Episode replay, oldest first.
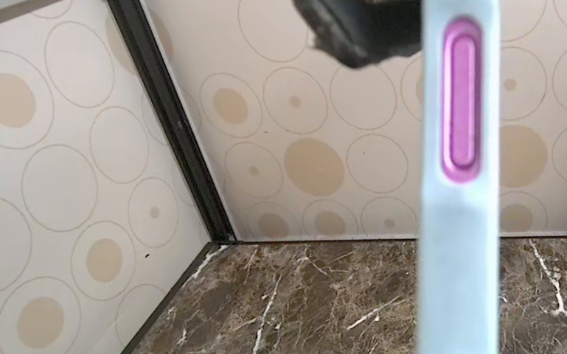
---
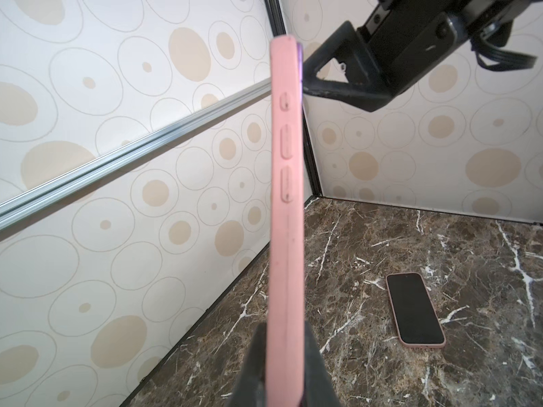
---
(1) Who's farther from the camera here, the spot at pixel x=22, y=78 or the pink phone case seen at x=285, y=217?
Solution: The spot at pixel x=22, y=78.
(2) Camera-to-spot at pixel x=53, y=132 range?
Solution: 0.410 m from the camera.
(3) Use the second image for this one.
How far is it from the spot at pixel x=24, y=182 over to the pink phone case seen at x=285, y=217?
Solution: That's roughly 0.522 m.
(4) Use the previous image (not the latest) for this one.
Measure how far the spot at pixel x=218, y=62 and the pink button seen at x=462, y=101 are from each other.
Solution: roughly 0.804 m
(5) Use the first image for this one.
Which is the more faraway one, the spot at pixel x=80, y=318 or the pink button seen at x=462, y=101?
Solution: That would be the spot at pixel x=80, y=318.
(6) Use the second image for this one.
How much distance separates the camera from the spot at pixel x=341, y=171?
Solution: That's 0.862 m.
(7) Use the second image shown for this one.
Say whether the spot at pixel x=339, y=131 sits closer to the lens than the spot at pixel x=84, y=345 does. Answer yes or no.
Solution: No
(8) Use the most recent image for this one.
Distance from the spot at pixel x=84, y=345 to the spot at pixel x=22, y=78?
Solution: About 0.467 m.
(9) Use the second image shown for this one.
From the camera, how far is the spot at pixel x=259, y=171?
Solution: It's roughly 0.761 m from the lens.
